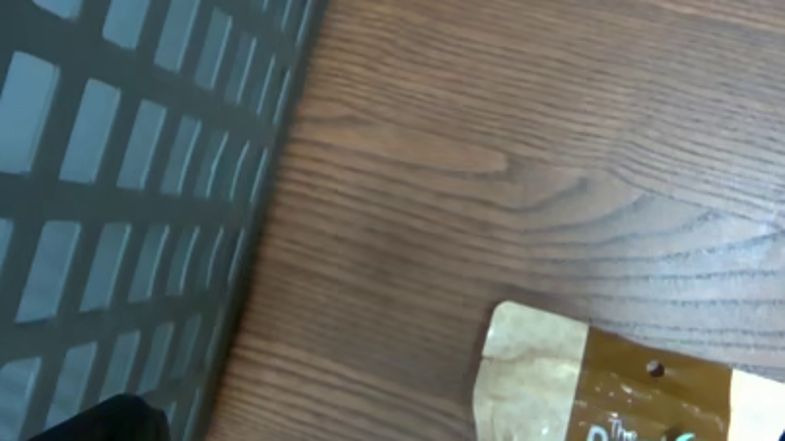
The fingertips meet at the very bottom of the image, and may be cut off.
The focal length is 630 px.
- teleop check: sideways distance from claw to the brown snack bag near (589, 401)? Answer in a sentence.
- The sideways correction needed to align the end effector with the brown snack bag is 0.06 m right.
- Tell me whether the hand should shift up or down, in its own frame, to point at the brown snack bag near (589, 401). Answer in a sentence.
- To aim directly at the brown snack bag near (589, 401), the end effector must shift, in its own frame, down.
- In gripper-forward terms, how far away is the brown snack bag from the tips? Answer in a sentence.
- The approach depth from the fingertips to the brown snack bag is about 0.14 m.
